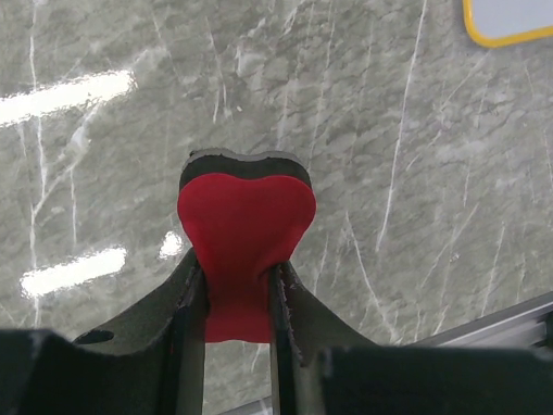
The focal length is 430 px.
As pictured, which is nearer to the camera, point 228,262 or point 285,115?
point 228,262

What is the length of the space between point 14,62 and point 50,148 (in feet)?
0.20

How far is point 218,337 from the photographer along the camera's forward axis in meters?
0.14

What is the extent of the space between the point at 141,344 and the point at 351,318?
347 millimetres

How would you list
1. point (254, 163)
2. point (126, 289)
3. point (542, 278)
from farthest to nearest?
point (542, 278), point (126, 289), point (254, 163)

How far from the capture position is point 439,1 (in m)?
0.35

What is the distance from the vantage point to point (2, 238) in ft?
1.00

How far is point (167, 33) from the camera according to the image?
0.31 m

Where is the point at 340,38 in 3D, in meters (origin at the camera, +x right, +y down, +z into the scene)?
(0.051, -0.134, 0.339)

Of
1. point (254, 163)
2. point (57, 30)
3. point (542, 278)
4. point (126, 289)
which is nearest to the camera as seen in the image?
point (254, 163)

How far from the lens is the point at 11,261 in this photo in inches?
12.24

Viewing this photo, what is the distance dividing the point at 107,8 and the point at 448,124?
291 millimetres

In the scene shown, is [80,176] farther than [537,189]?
No

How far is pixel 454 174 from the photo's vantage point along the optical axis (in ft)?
1.27

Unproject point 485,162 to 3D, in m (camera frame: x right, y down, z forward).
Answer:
(0.190, -0.041, 0.394)

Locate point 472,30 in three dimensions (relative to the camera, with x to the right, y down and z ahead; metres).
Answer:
(0.166, -0.150, 0.365)

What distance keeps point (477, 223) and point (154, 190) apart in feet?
0.97

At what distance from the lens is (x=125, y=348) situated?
65mm

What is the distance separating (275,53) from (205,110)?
0.228ft

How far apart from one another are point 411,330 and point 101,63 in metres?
0.36

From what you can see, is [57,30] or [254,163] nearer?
[254,163]

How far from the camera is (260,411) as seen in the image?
0.39m

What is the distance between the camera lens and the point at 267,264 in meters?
0.13
